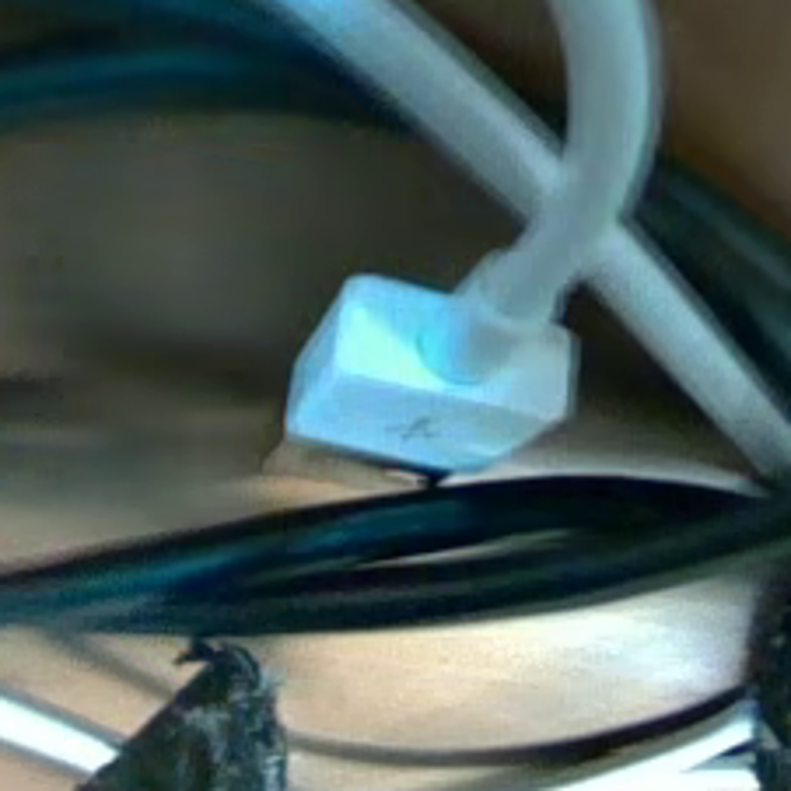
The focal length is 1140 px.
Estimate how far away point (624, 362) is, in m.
0.081
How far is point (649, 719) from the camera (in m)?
0.104
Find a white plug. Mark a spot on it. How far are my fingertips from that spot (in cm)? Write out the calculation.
Where the fingertips would meet: at (498, 737), depth ≈ 9.5 cm
White plug: at (376, 407), depth ≈ 7.7 cm
Forward = object depth - fingertip depth = 7.7 - 9.5 = -1.8 cm
Right of the fingertips ≈ -0.8 cm
Down from the fingertips ≈ -2.9 cm
Distance = sqrt(forward^2 + right^2 + down^2) = sqrt((-1.8)^2 + (-0.8)^2 + (-2.9)^2) = 3.5 cm
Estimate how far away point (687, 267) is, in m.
0.073
